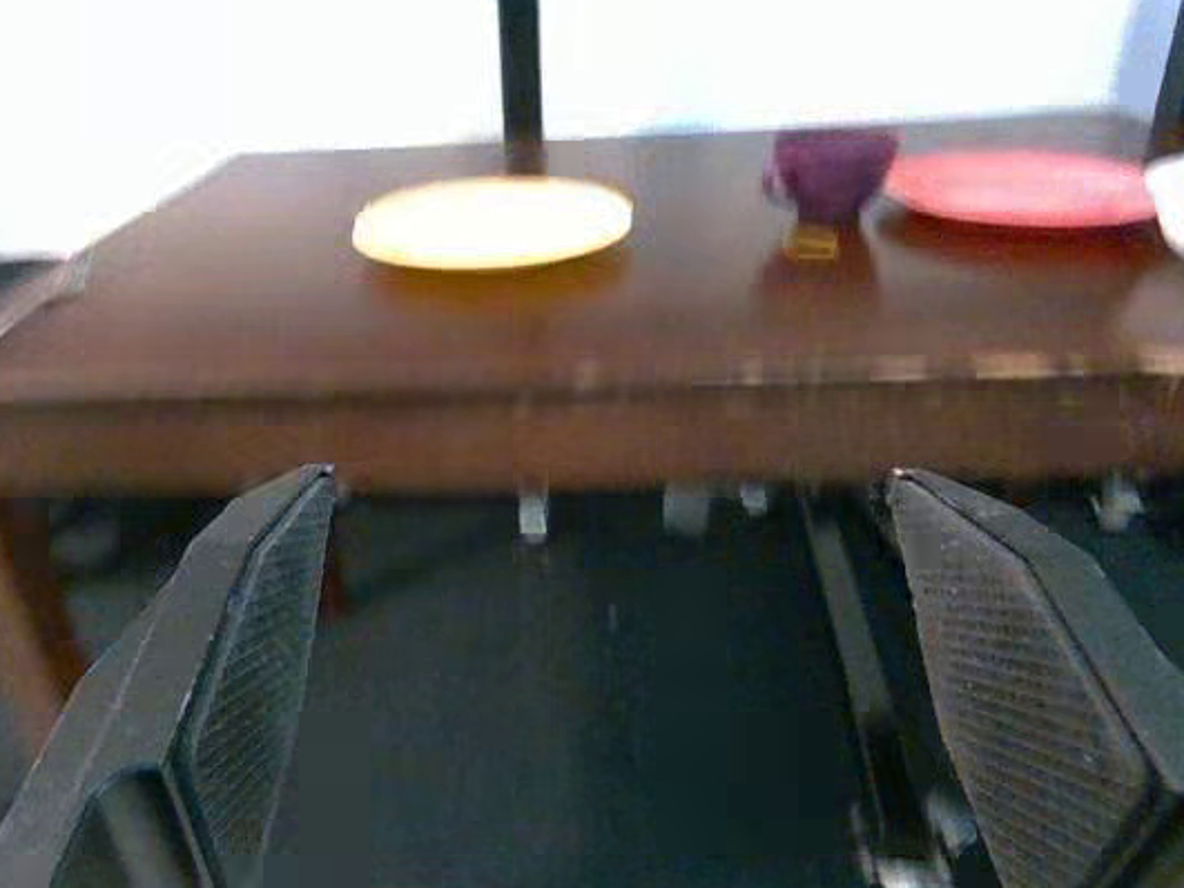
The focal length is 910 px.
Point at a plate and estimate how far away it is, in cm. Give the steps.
Position in the image: (415, 239)
Edge pixels: (355, 224), (629, 224)
Span in pixels = 629 - 355 = 274 px
Actual span: about 20.5 cm
Distance from the camera = focal length * actual span / span in pixels = 910 * 20.5 / 274 = 68.1 cm
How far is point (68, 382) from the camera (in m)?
0.496
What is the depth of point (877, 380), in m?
0.457
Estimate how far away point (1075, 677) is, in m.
0.074
